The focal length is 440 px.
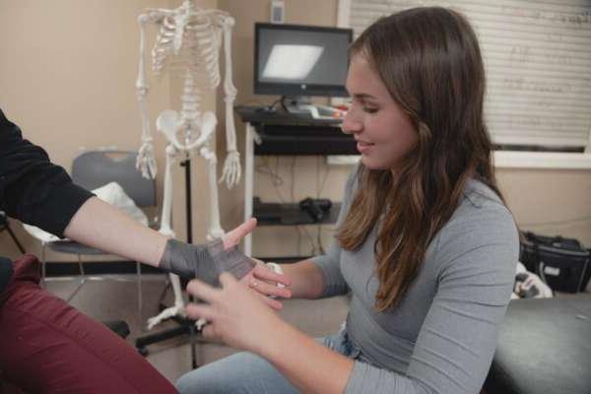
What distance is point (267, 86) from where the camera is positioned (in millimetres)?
2514

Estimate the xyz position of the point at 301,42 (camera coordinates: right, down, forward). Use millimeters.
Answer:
(36, -877, 2482)

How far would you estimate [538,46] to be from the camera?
3129mm

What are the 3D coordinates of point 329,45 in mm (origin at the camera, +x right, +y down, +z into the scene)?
(196, -870, 2512)

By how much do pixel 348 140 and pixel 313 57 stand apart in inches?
20.7

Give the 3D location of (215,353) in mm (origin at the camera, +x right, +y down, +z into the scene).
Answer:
(-388, 755, 2109)

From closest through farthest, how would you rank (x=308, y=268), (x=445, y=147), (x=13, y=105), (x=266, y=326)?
(x=266, y=326) < (x=445, y=147) < (x=308, y=268) < (x=13, y=105)

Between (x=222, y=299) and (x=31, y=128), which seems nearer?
(x=222, y=299)

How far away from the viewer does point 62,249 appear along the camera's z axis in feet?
6.92

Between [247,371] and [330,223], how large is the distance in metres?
1.75

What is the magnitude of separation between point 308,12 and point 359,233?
2195 millimetres

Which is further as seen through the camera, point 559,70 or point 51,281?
point 559,70

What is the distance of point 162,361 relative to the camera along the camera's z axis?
203 centimetres

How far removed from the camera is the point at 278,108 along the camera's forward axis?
2578mm

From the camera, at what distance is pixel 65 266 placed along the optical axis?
2.80m

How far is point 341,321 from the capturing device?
2.44 m

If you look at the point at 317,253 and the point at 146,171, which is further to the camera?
the point at 317,253

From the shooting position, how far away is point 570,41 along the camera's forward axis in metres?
3.18

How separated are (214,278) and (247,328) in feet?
1.11

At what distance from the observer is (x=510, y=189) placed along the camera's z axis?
3330mm

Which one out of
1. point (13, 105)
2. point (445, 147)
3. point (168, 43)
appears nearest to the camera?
point (445, 147)

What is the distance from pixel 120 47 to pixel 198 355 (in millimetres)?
1802

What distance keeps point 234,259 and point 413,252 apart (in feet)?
1.38
